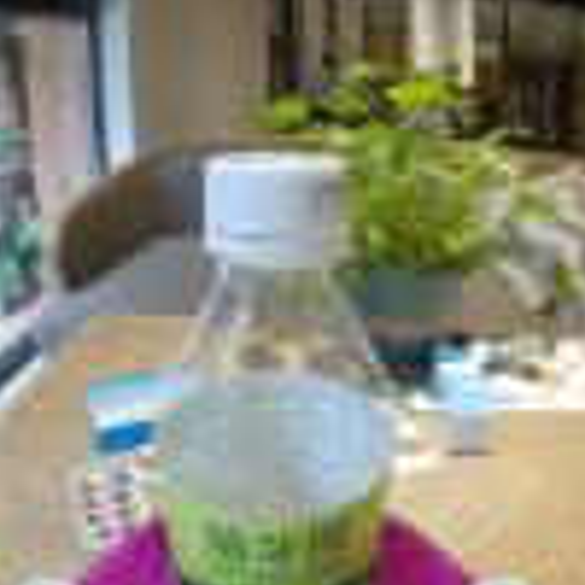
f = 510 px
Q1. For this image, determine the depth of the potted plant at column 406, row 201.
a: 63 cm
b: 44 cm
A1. b

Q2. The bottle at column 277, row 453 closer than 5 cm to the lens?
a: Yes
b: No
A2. b

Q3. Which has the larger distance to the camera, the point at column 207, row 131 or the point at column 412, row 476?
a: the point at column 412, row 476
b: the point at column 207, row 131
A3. b

